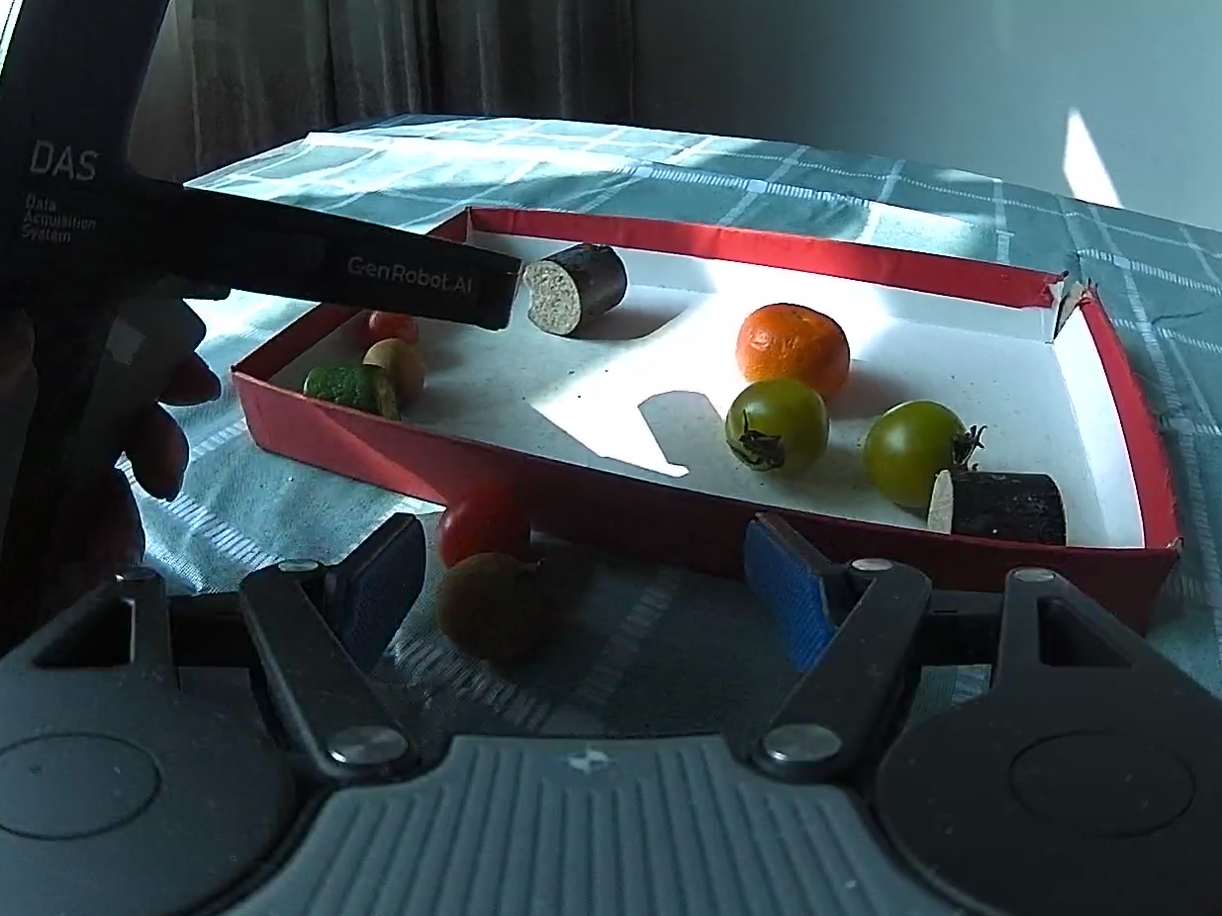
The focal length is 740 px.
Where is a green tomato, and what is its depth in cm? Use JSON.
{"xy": [778, 421], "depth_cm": 22.5}
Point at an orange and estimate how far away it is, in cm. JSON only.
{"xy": [783, 340], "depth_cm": 26.2}
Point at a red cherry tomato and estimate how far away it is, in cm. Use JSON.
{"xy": [486, 519], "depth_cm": 19.9}
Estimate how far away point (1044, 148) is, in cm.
90.9
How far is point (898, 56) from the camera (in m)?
1.024
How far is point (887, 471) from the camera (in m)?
0.217
